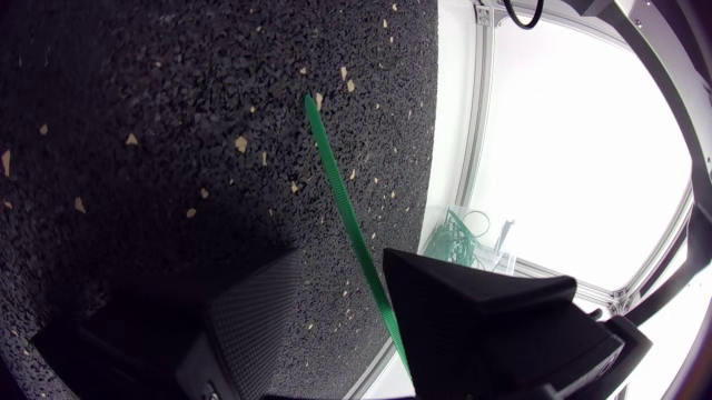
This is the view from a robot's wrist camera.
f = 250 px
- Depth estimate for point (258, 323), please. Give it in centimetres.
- 6.5 centimetres, roughly.
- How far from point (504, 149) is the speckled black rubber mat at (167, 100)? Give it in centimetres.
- Straight line: 67.4 centimetres.
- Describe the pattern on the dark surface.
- Scattered beige and grey flecks
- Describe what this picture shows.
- A black gripper is close to a thin green ridged strip over a dark speckled surface, with a bright white panel and a clear container of green strips off to the side.
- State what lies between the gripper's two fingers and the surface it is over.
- A thin green strip extends over a dark speckled surface, beside the gripper's black finger.
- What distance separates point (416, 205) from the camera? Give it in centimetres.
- It's 26.8 centimetres away.
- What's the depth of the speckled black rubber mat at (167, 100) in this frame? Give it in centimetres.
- The depth is 5.1 centimetres.
